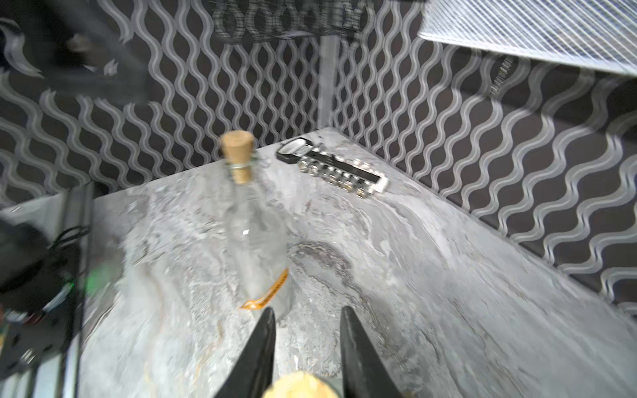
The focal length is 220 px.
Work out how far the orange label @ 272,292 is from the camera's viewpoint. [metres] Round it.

0.27m

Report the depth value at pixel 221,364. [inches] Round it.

12in

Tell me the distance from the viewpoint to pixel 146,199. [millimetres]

524mm

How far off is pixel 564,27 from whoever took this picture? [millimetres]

261mm

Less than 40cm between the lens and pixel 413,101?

no

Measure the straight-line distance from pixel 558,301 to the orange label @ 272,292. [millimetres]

475mm

